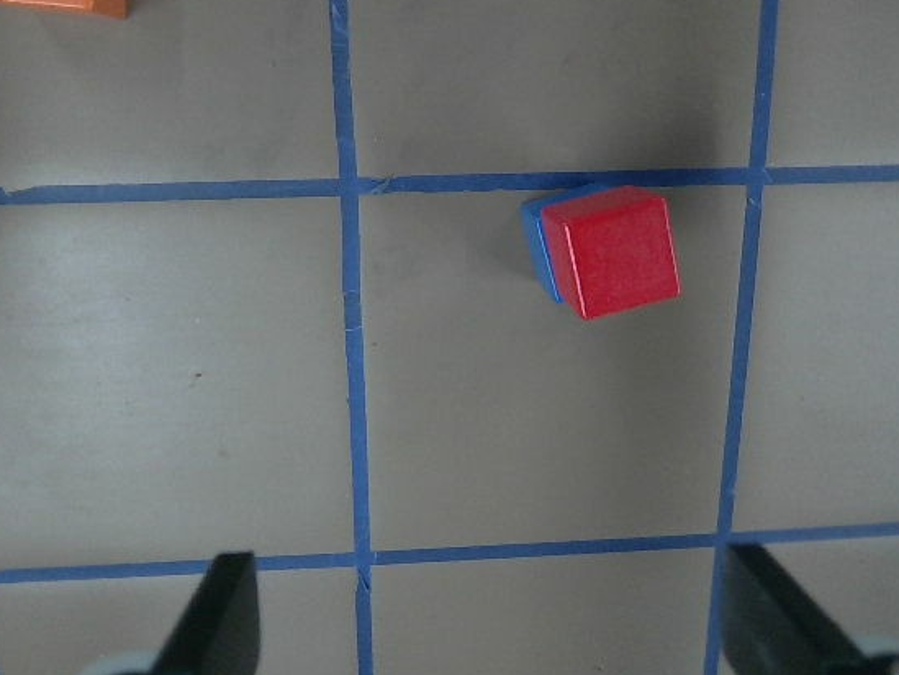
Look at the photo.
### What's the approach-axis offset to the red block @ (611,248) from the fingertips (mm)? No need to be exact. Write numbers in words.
One hundred ninety-nine millimetres.

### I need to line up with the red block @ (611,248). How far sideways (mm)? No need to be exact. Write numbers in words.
Right by seventy-two millimetres.

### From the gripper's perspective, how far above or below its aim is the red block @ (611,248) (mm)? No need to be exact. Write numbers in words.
Up by fifty-five millimetres.

